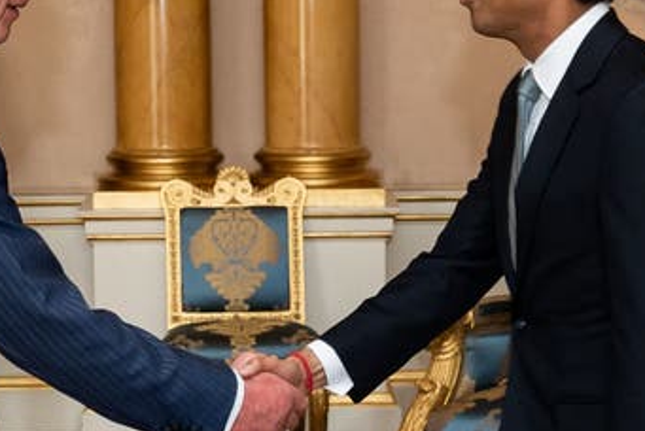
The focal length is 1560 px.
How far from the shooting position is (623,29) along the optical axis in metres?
2.41

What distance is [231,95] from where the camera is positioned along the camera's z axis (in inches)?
260

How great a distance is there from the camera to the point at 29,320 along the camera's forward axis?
2.07 meters

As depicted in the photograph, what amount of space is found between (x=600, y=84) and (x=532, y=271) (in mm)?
301

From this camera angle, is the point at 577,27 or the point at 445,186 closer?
the point at 577,27

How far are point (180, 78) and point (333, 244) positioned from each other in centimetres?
91

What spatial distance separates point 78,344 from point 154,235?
13.0 feet

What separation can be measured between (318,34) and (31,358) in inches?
165

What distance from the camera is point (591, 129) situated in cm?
230

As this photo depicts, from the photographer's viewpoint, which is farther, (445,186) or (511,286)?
(445,186)

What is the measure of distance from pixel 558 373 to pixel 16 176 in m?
4.54

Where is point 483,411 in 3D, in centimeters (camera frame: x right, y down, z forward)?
(49, 59, 478)

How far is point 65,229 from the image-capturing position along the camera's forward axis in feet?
21.4

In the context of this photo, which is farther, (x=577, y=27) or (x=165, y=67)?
(x=165, y=67)

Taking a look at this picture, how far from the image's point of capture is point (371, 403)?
20.2 feet

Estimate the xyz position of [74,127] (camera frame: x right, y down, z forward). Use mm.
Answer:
(-1053, -374, 6563)

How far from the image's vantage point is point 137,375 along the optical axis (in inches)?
87.3

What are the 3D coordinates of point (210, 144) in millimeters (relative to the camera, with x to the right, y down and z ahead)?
(-461, -294, 6421)

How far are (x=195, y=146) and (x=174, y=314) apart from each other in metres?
0.77

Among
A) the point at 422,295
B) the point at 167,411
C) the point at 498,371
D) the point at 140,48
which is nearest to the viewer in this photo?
the point at 167,411

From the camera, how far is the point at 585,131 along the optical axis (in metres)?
2.30

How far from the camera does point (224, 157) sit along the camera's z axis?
6.61 m

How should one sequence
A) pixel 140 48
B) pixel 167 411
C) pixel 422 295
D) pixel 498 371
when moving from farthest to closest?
pixel 140 48 → pixel 498 371 → pixel 422 295 → pixel 167 411
